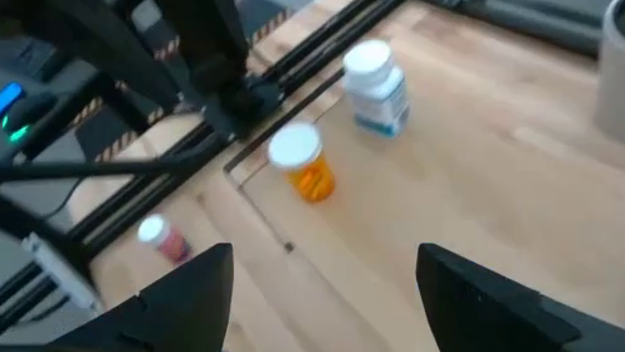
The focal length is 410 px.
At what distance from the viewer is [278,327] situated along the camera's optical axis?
0.48m

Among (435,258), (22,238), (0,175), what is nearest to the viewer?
(435,258)

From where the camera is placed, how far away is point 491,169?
1.139 ft

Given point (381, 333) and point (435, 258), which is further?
point (381, 333)

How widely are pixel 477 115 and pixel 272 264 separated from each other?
34.3 centimetres

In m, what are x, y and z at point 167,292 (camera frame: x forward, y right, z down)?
(0.073, -0.026, 0.021)

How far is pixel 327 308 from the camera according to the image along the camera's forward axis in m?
0.47

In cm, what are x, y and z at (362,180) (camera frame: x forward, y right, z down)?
(38.0, 4.6, 0.4)

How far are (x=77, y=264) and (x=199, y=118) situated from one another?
320 millimetres

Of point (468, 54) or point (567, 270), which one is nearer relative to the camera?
point (567, 270)

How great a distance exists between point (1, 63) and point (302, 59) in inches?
32.88

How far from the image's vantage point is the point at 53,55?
2.986 ft

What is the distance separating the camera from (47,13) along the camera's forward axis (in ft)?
0.52

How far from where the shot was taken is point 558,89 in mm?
553

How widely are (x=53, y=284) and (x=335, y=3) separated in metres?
0.72

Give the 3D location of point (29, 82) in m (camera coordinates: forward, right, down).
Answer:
(0.912, -0.655, -0.218)

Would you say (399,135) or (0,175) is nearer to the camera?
(399,135)

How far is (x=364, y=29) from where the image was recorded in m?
0.74

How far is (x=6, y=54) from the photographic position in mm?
1028

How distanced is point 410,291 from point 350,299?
1.84 inches

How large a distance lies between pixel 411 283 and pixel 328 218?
0.309 feet

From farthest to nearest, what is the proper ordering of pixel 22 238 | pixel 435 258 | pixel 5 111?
pixel 5 111, pixel 22 238, pixel 435 258

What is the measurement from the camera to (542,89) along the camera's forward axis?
1.842 ft
